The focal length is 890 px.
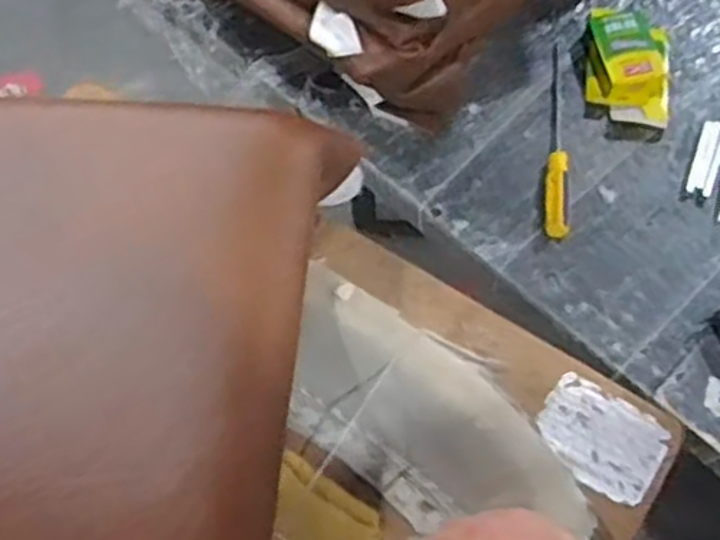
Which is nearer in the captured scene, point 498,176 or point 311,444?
point 311,444

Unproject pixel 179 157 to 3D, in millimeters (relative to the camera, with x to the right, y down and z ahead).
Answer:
(-132, -81, 666)

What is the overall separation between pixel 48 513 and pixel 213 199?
24.4cm

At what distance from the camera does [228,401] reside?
60.2 cm

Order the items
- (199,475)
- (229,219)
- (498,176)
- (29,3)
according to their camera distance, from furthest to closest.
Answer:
(29,3)
(498,176)
(229,219)
(199,475)

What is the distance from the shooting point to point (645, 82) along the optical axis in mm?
1170

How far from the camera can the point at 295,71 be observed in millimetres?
1209

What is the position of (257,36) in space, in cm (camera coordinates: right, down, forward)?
(-13.8, -31.0, 123.0)

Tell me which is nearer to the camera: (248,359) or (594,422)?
(248,359)

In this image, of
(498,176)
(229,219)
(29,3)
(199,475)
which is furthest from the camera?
(29,3)

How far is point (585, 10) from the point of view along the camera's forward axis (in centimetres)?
122.5

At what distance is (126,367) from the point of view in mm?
607

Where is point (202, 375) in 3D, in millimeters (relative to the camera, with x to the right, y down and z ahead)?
(-108, 72, 606)

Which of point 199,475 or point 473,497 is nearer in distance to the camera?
point 199,475

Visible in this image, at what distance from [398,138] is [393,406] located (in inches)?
22.02

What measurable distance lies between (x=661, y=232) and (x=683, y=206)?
4.4 cm

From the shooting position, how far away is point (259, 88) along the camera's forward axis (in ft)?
4.037

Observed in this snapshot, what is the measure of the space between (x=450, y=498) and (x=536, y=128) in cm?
62.7

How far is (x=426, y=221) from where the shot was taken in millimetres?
1127

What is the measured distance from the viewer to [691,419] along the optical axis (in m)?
0.995

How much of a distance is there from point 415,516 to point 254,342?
18.6 centimetres

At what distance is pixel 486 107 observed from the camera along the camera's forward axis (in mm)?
1178

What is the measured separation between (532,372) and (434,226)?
43.3 cm
